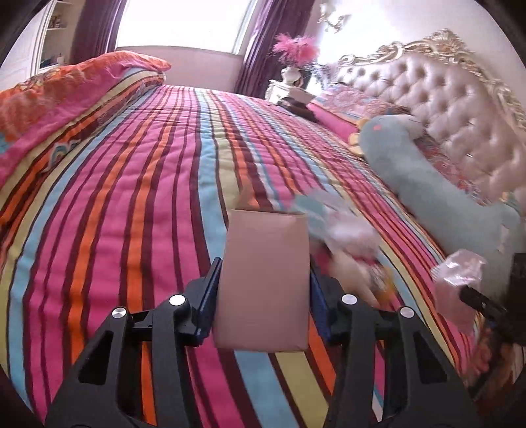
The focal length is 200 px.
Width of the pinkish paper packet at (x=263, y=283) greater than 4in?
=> No
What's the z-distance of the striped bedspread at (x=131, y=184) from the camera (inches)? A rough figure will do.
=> About 10in
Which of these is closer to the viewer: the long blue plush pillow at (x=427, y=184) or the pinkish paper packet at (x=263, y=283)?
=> The pinkish paper packet
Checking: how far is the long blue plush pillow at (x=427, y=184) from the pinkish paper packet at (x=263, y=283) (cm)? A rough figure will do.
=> About 71cm
